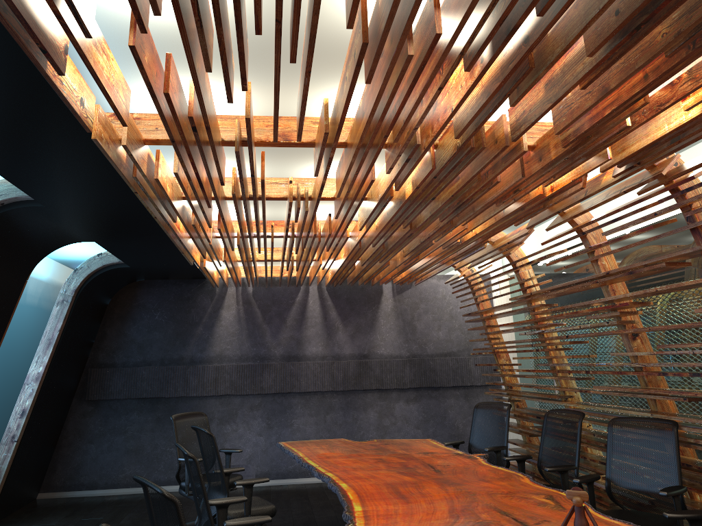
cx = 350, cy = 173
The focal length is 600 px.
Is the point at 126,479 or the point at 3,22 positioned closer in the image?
the point at 3,22

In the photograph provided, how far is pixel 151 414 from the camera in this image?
29.6 ft

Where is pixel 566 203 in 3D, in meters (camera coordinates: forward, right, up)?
(5.05, 1.81, -0.25)

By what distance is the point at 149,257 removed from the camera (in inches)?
293

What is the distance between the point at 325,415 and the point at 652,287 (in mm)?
5299

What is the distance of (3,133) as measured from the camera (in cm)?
346

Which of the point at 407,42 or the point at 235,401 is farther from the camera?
the point at 235,401

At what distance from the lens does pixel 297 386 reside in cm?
937

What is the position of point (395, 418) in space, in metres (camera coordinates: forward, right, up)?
(9.44, 0.69, -3.86)

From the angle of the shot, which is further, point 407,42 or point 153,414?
point 153,414

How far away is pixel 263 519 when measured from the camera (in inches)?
146

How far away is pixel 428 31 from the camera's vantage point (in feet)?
7.96

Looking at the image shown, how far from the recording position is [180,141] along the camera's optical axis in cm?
352

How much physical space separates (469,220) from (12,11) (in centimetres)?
424

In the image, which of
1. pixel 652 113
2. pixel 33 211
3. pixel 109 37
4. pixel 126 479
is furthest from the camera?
pixel 126 479

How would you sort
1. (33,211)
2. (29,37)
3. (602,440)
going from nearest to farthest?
(29,37) → (33,211) → (602,440)

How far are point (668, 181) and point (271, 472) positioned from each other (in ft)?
24.5

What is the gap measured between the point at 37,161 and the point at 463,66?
9.52ft

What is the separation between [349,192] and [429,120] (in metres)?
1.15

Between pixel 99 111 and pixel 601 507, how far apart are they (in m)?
6.02

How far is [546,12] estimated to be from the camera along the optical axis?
220cm

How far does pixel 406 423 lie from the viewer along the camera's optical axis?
30.9ft

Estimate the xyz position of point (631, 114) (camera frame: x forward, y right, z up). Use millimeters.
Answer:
(3168, 1479, 310)
